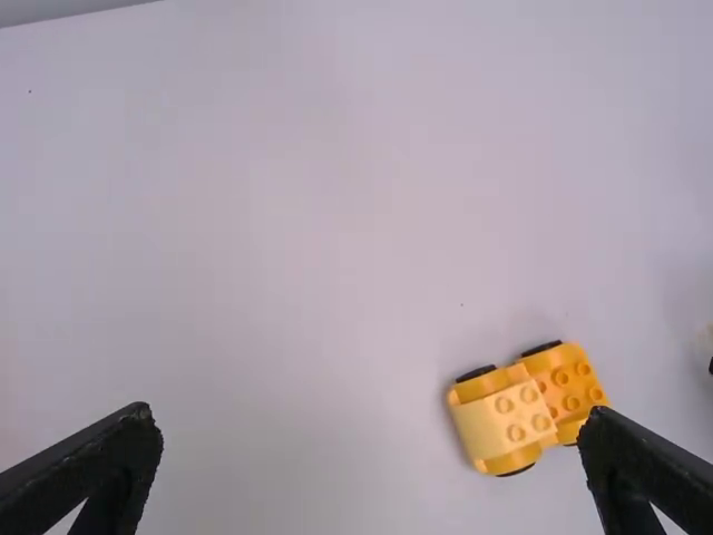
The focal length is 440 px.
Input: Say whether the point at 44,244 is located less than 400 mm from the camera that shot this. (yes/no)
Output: yes
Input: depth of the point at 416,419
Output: about 276 mm
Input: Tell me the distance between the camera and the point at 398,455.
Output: about 269 mm
